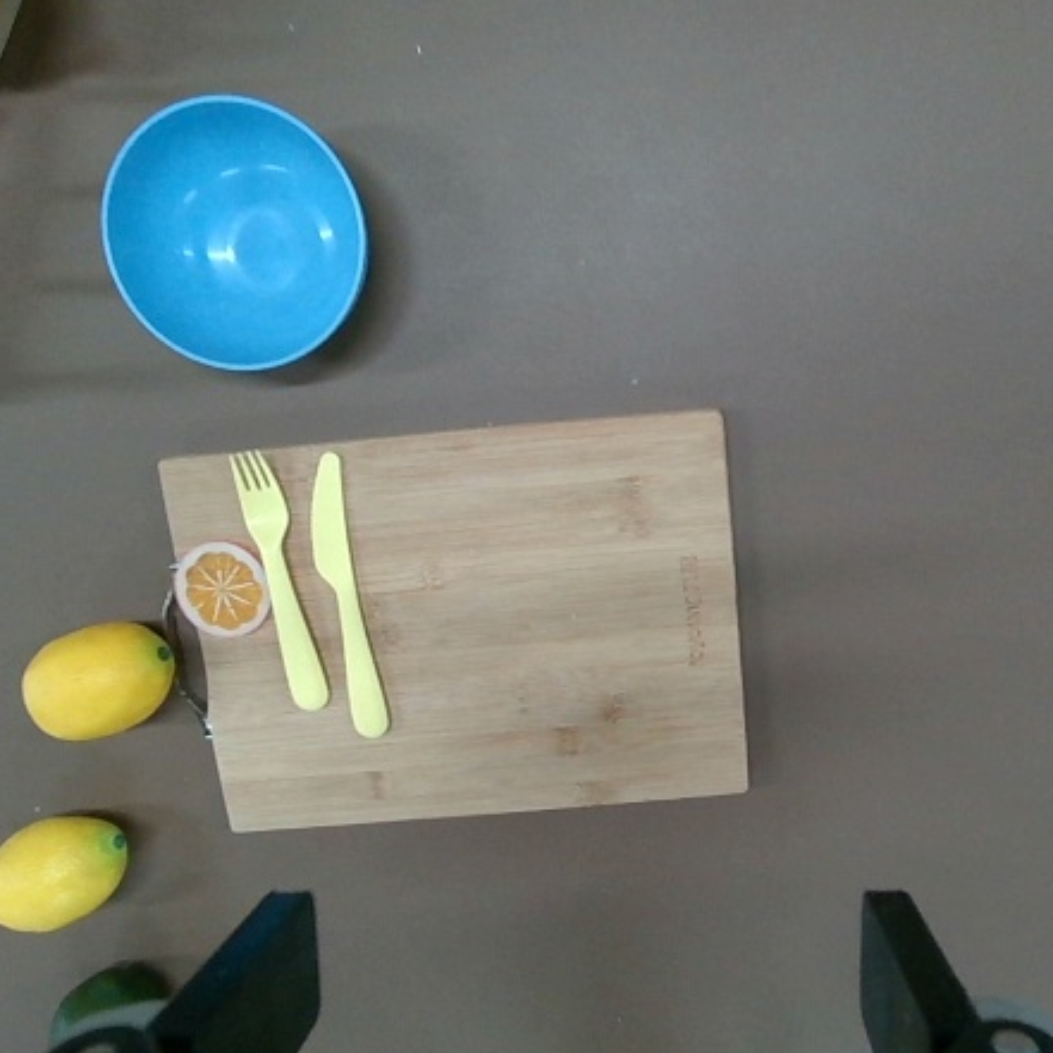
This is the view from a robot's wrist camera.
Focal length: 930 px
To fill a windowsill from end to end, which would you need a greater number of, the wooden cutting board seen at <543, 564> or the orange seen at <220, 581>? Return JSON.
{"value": "the orange"}

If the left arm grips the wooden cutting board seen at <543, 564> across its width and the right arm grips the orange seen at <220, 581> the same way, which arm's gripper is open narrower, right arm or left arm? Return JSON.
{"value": "right arm"}

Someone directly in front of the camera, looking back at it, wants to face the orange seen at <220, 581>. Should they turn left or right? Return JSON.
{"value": "right"}

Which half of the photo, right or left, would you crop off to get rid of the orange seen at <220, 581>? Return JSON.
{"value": "left"}

